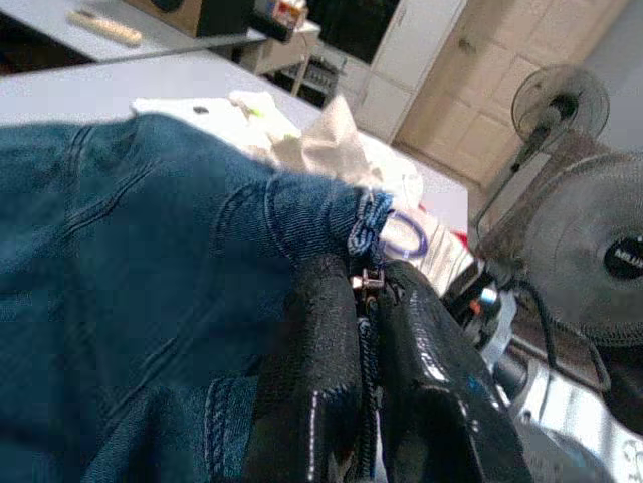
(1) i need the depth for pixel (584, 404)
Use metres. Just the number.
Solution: 0.235
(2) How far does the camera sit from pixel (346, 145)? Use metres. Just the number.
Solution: 0.532
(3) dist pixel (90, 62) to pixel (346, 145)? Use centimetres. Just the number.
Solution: 47.9
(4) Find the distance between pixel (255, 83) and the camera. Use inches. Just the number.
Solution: 33.8
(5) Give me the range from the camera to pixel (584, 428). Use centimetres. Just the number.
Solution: 22.3
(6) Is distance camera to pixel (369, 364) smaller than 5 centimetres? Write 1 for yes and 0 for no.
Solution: 0
